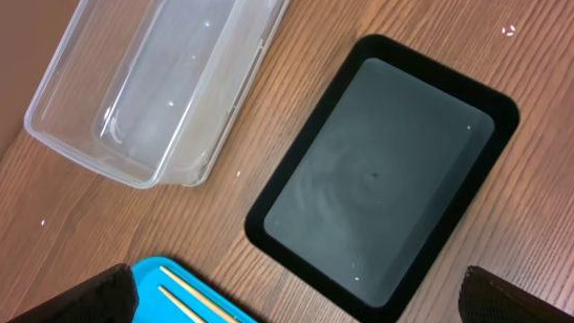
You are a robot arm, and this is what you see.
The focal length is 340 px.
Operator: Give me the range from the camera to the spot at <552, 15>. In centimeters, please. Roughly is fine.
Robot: 37 centimeters
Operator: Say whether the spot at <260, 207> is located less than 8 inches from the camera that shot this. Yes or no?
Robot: no
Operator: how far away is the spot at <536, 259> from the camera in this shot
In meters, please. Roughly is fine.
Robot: 0.34 meters
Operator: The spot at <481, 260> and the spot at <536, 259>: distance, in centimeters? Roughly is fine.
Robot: 5 centimeters
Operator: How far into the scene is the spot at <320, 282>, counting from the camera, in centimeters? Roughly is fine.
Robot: 39 centimeters
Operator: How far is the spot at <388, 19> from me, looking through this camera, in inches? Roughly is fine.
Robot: 16 inches
